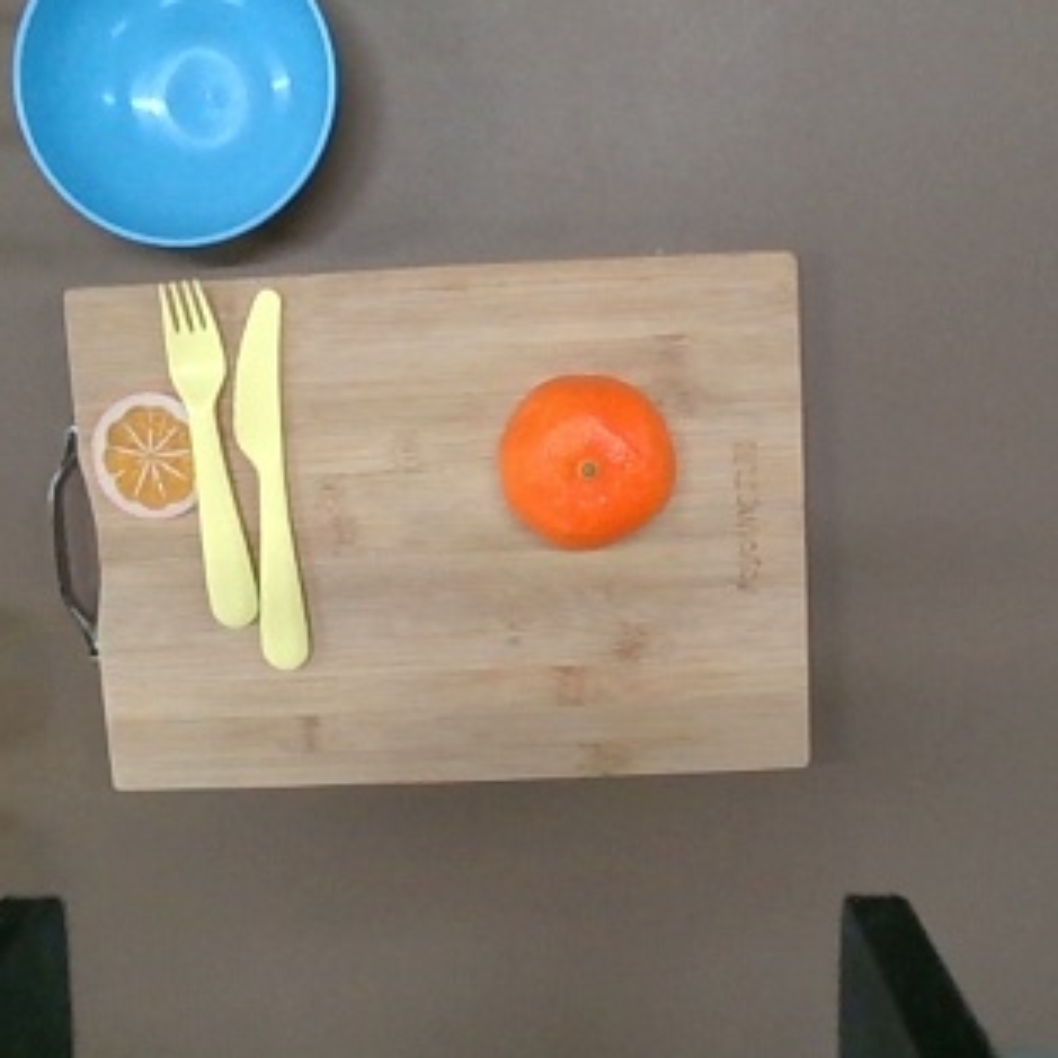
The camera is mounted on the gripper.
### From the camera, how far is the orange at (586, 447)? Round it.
53 cm

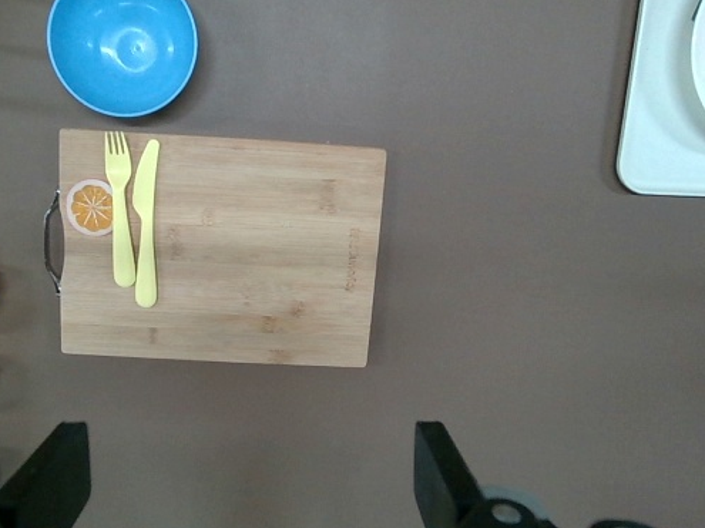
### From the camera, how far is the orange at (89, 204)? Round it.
56 cm

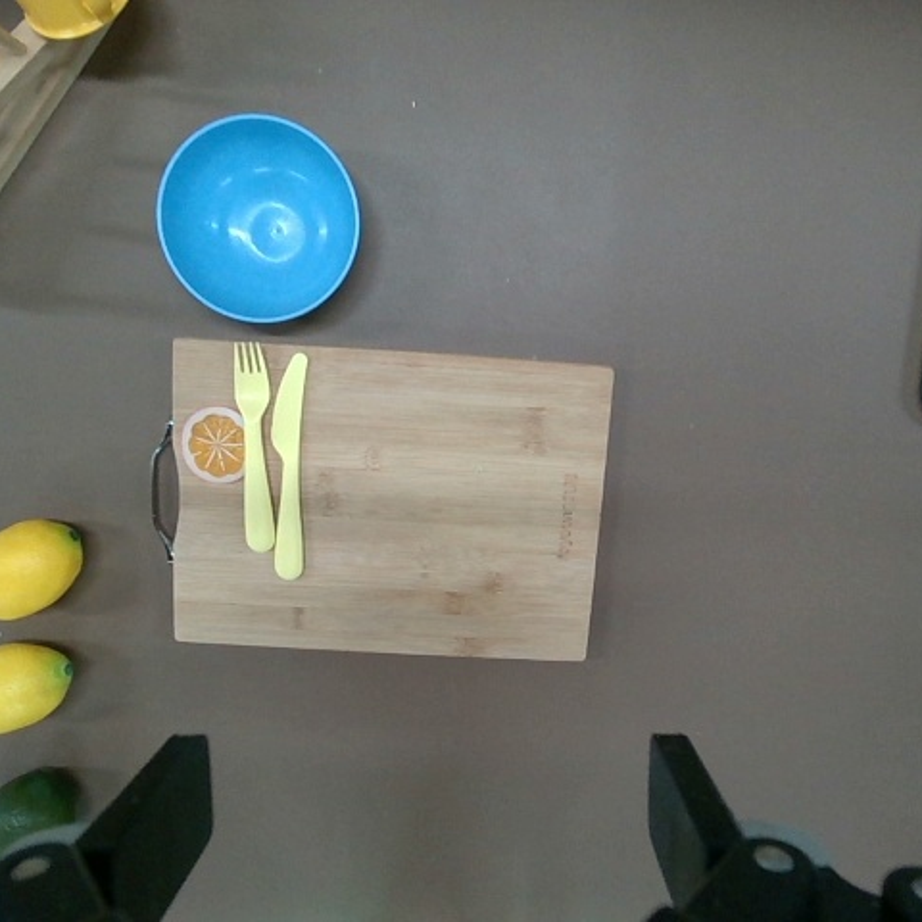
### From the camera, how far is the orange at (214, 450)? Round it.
56 cm

